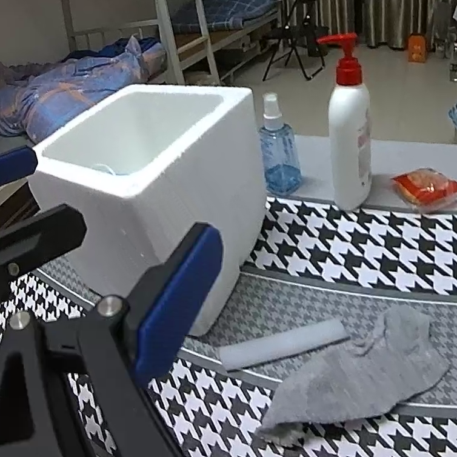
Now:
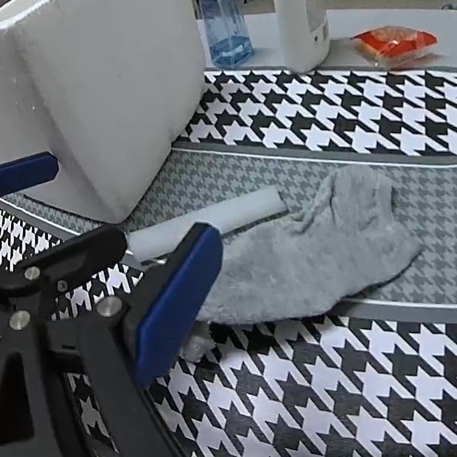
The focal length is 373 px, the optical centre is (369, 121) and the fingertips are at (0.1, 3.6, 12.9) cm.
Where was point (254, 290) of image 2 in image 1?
[338, 400]
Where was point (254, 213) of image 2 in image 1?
[324, 338]
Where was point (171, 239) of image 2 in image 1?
[255, 355]
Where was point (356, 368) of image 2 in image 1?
[403, 448]
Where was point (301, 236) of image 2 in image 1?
[362, 358]
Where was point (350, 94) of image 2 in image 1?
[391, 235]
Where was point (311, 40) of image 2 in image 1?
[359, 185]
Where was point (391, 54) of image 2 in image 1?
[426, 201]
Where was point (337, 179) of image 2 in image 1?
[389, 316]
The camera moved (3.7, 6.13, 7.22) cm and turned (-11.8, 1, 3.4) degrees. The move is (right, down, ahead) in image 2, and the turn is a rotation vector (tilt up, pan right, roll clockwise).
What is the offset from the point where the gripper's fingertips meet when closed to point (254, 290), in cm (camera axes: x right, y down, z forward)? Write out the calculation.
Match in image 1: (338, 400)
Lens distortion: too large to triangulate
Depth by eye ≈ 15.3 cm
Right of the camera ≈ -5.3 cm
Down from the camera ≈ 7.8 cm
Offset = (right, down, depth) − fingertips = (-5.3, 7.8, 15.3) − (0.1, 3.6, 12.9) = (-5.4, 4.2, 2.4) cm
Between the fingers? no
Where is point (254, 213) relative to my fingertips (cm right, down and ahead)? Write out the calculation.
Match in image 1: (324, 338)
Lens distortion: large, but it mostly cancels out here
With the camera's turn undone = (324, 338) rotated by (11.8, -1, -3.4) degrees = (331, 248)
Shift in x = 331 − 254 = 77 px
Pixels from centre = 331 − 369 = -38 px
Depth = (focal length × move right − pixels from centre × move ahead) ÷ shift = (373 × 3.7 − (-38) × 7.22) ÷ 77 = (1380.1 − (-274.36)) ÷ 77 = 1654.46 ÷ 77 = 21.5 cm
Right of the camera ≈ -7.0 cm
Down from the camera ≈ 5.5 cm
Offset = (right, down, depth) − fingertips = (-7.0, 5.5, 21.5) − (0.1, 3.6, 12.9) = (-7.1, 1.9, 8.6) cm
Between the fingers? no
